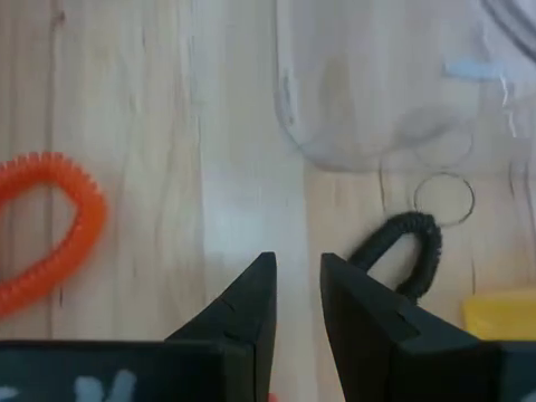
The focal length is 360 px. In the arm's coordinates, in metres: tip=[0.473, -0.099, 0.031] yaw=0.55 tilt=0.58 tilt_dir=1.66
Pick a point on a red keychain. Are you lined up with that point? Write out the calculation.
Red keychain: pixel (11, 251)
Going straight down, the gripper lands at: (263, 264)
Gap right in the image ~ -0.089 m
Gap up in the image ~ 0.004 m
Image right, in the arm's axes = (cos(yaw), sin(yaw)) = (cos(0.55), sin(0.55)) = (0.853, 0.523)
Image up, in the arm's axes = (-sin(yaw), cos(yaw)) = (-0.523, 0.853)
Move = gap right * image right + gap up * image up = -0.089 * (0.853, 0.523) + 0.004 * (-0.523, 0.853) = (-0.078, -0.043) m
Goal = tip + move = (0.473, -0.099) + (-0.078, -0.043) = (0.395, -0.142) m
Distance to move = sqrt((-0.078)**2 + (-0.043)**2) = 0.089 m
Lined up (within 0.02 m)? 0.089 >= 0.02, so no
